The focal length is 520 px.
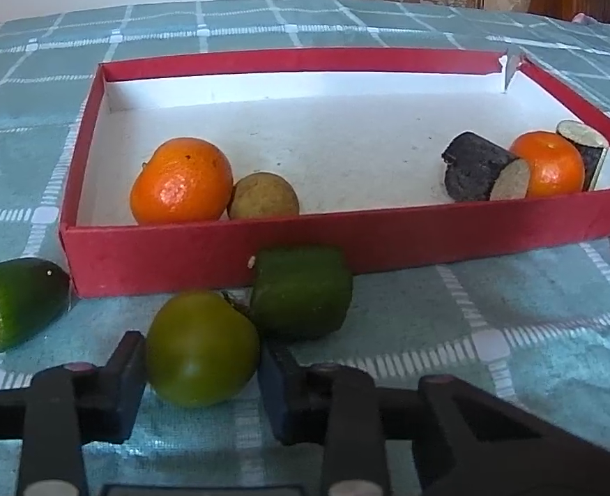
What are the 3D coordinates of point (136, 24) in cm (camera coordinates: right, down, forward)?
(-18.3, -25.2, 52.3)

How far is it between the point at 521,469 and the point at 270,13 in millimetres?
586

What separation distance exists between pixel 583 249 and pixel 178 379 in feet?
0.680

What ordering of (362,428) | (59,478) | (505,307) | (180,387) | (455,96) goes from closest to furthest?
(59,478) < (362,428) < (180,387) < (505,307) < (455,96)

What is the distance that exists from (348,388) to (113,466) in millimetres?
82

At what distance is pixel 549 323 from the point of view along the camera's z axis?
19.7cm

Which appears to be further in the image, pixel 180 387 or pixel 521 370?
pixel 521 370

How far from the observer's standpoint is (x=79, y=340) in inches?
6.74

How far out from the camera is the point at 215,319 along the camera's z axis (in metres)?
0.145

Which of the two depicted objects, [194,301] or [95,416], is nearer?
[95,416]

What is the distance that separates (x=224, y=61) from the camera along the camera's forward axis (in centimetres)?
32.4

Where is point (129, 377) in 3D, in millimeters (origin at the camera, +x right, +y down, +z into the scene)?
(-39, 30, 111)

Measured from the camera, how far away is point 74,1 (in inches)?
28.58

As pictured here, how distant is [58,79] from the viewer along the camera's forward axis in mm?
376

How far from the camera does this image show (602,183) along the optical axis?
293 mm

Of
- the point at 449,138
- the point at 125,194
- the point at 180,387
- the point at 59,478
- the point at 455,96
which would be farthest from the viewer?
the point at 455,96

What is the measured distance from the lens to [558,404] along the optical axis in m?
0.164

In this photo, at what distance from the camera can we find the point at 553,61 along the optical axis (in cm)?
51.4

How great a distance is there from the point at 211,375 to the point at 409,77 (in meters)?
0.292

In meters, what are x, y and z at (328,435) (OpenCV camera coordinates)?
(0.005, 0.030, 0.081)

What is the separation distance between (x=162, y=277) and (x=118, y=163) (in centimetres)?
10.7

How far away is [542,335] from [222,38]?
41.2 cm

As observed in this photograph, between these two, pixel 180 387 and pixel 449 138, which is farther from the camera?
pixel 449 138
